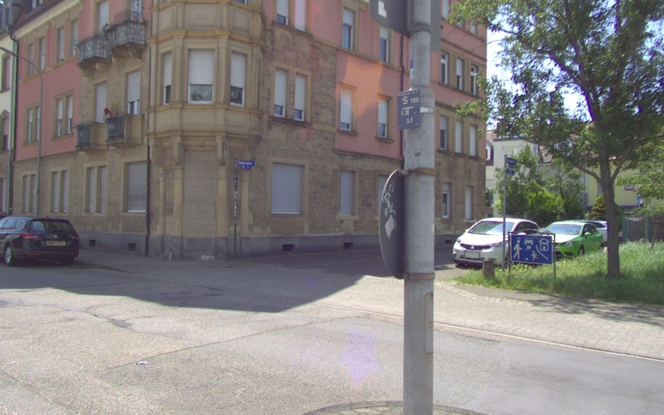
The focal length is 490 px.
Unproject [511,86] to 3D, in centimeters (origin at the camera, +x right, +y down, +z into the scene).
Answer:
(474, -312, 1317)

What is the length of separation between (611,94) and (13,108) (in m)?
27.0

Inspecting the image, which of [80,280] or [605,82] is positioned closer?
[80,280]

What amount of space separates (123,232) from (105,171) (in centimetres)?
300

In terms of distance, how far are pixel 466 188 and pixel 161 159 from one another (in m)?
16.9

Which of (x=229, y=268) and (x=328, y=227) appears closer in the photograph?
(x=229, y=268)

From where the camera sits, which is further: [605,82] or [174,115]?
[174,115]

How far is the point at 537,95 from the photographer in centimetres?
1330

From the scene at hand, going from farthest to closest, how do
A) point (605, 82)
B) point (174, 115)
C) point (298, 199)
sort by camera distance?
point (298, 199) → point (174, 115) → point (605, 82)

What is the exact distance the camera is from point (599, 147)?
13.6 meters

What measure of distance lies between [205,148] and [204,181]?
108cm

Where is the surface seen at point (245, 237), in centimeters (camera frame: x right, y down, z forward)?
(-291, 98, 1626)

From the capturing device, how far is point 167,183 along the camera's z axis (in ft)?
52.8

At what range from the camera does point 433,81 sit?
258cm

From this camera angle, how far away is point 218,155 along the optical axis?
51.1 ft

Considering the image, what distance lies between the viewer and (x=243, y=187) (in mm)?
16316

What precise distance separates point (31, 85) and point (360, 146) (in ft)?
56.0

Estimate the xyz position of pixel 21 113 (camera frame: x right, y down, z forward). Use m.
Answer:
(-16.30, -4.81, 24.61)

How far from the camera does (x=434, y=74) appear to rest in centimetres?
261

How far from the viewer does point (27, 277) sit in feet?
36.0

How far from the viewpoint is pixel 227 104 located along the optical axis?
15276 millimetres

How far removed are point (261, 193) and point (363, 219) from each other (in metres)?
5.44

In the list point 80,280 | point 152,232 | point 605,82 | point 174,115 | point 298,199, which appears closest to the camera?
point 80,280
